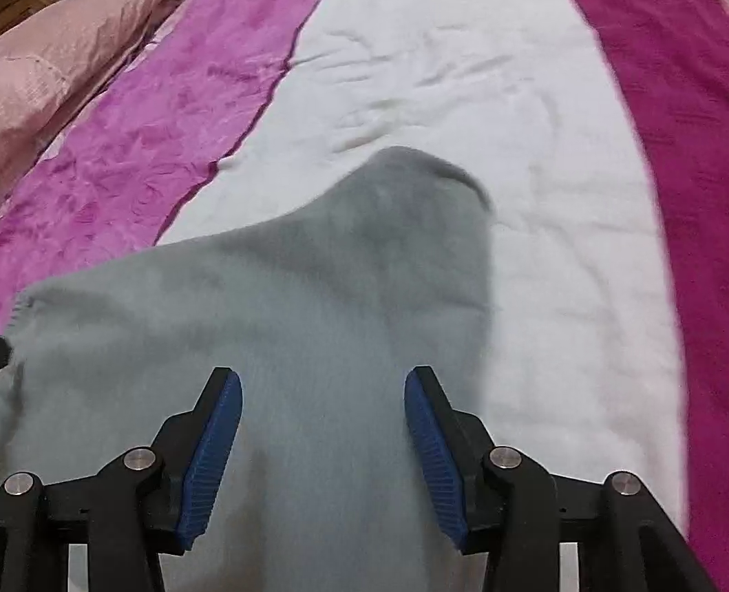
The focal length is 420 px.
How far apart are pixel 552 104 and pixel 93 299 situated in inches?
11.48

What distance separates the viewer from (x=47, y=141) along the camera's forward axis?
508 mm

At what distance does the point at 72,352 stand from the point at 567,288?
9.87 inches

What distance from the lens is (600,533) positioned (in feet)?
0.209

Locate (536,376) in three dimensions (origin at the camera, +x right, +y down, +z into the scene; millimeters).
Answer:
(61, 29, 139)

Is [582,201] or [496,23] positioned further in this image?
[496,23]

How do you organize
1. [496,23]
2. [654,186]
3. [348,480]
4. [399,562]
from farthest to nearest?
1. [496,23]
2. [654,186]
3. [348,480]
4. [399,562]

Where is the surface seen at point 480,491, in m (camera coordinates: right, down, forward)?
(0.023, 0.038, 0.074)

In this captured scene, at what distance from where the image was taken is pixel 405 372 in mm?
156

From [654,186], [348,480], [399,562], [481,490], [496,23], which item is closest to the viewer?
[481,490]

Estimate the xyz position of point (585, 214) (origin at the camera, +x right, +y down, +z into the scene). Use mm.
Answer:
(100, -35, 170)

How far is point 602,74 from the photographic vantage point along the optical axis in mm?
218

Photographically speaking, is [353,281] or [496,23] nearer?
[353,281]

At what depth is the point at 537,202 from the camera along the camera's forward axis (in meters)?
0.182

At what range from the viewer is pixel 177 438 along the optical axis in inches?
3.27

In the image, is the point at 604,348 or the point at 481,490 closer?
the point at 481,490

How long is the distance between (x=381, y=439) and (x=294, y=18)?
491 millimetres

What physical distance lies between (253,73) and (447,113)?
0.798 ft

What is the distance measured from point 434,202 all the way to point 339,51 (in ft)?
0.843

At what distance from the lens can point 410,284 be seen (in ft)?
0.560

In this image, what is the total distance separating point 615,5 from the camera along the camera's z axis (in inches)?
10.08

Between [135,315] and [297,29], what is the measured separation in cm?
37.9

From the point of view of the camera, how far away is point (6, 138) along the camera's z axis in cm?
41.6
